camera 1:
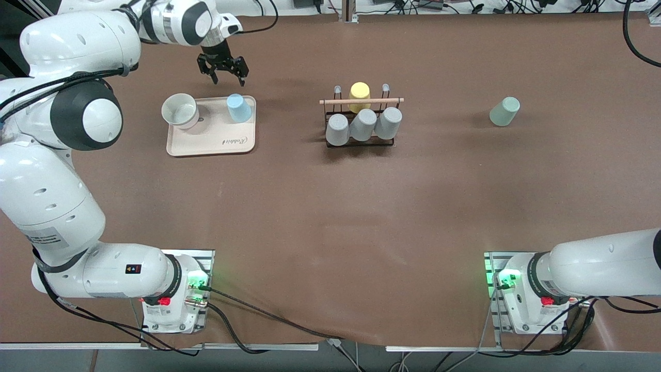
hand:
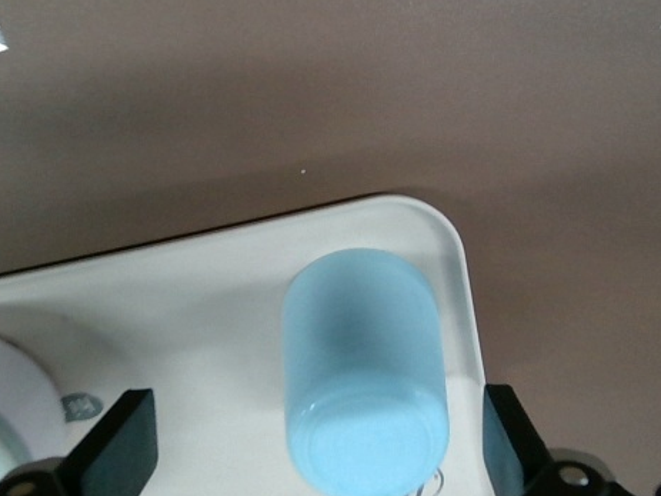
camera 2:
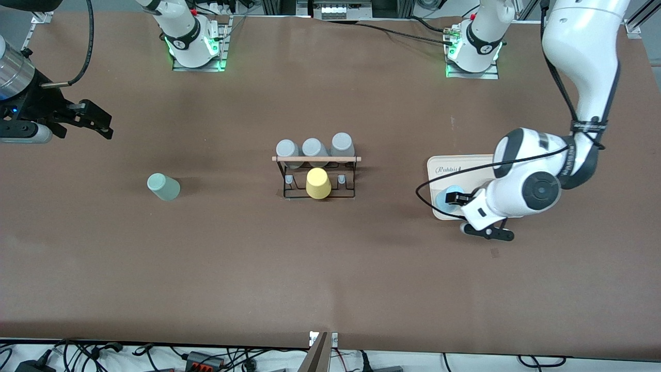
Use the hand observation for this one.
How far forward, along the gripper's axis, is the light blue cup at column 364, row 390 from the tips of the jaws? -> 1.9 centimetres
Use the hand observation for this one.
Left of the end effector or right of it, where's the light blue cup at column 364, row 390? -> right
